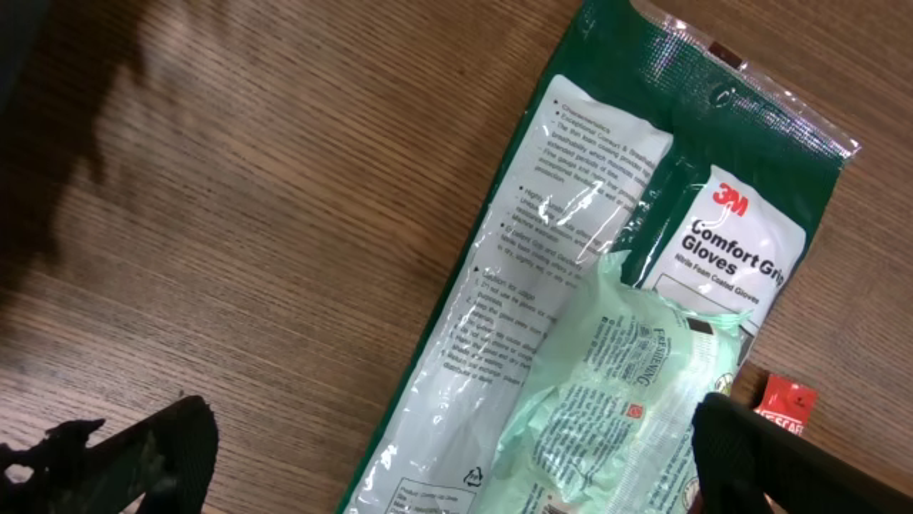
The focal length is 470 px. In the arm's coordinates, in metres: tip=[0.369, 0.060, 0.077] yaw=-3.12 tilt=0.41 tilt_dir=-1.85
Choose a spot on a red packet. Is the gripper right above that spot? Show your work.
Red packet: pixel (788, 401)
Spot straight below the gripper: (430, 340)
Error right in the picture ≈ 0.158 m
Error up in the picture ≈ -0.034 m
Picture right, in the arm's axes = (cos(yaw), sin(yaw)) = (cos(-3.12), sin(-3.12)) = (-1.000, -0.022)
Picture up, in the arm's axes = (-sin(yaw), cos(yaw)) = (0.022, -1.000)
Move = error right · picture right + error up · picture up = 0.158 · (-1.000, -0.022) + (-0.034) · (0.022, -1.000) = (-0.159, 0.031) m
Target = tip + move = (0.369, 0.060) + (-0.159, 0.031) = (0.210, 0.091) m
Length of the move = √((-0.159)² + 0.031²) = 0.162 m
Lined up (within 0.02 m)? 0.162 ≥ 0.02, so no
